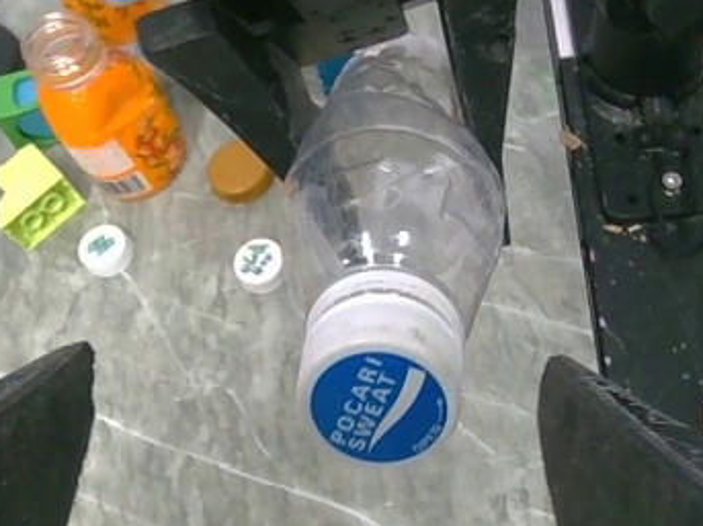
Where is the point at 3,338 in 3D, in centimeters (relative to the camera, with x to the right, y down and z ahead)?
(-20.6, 4.5, 47.1)

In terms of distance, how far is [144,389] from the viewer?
43.9 centimetres

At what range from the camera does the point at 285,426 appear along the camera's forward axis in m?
0.415

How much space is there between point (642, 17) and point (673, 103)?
3.52 inches

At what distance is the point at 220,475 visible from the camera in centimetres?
40.9

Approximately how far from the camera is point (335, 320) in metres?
0.146

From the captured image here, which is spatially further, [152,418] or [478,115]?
[152,418]

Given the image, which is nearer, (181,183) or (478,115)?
(478,115)

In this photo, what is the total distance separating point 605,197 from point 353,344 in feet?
1.074

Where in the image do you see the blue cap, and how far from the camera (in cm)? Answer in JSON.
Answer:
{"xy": [376, 398], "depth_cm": 14.0}

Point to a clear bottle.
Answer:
(402,191)

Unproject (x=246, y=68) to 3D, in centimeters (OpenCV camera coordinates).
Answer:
(-2.7, -5.0, 20.7)

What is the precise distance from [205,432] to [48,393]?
0.999ft

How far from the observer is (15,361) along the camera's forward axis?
46.2cm

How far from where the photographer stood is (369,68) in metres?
0.233

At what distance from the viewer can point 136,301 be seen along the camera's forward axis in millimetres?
465

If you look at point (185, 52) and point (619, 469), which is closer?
point (619, 469)

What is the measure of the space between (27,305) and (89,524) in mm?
141

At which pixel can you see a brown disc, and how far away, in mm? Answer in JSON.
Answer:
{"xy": [238, 172], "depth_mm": 482}

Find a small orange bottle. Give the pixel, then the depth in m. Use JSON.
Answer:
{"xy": [107, 119], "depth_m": 0.439}

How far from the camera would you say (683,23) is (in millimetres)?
370
